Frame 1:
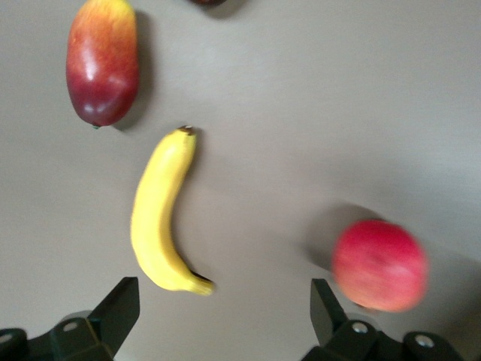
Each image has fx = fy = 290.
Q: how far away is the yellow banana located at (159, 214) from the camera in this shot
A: About 0.305 m
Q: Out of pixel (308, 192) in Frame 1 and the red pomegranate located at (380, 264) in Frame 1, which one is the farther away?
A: Pixel (308, 192) in Frame 1
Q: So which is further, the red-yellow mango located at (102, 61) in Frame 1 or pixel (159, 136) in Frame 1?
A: Pixel (159, 136) in Frame 1
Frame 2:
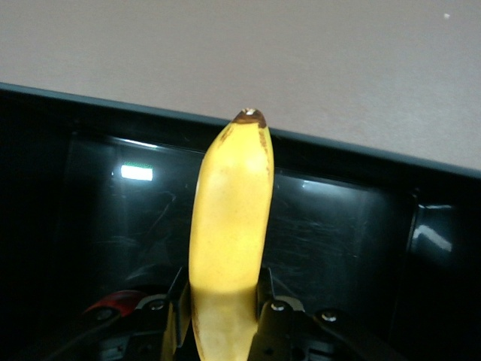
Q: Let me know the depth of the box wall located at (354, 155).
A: About 0.159 m
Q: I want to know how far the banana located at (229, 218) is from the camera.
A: About 0.129 m
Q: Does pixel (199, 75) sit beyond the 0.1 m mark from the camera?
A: Yes
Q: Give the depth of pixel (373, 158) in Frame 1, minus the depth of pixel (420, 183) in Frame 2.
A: 0.084 m
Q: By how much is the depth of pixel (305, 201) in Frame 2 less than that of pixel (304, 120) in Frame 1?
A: 0.045 m
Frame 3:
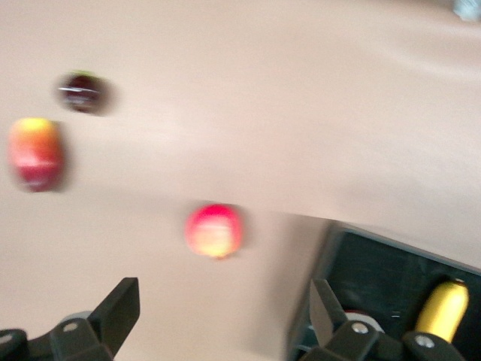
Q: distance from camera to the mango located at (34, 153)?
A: About 0.450 m
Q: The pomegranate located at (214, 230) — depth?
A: About 0.407 m
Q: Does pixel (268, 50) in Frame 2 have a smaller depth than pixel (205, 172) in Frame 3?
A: Yes
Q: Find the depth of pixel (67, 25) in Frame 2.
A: About 0.242 m
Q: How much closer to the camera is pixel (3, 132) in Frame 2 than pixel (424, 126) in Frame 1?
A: 0.083 m
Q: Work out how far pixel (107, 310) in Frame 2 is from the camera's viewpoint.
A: About 0.111 m
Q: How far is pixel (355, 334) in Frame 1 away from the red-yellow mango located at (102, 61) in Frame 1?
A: About 0.283 m
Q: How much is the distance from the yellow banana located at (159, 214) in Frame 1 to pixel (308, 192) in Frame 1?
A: About 0.156 m
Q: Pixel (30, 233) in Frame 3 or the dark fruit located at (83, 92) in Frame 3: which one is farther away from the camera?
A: Pixel (30, 233) in Frame 3
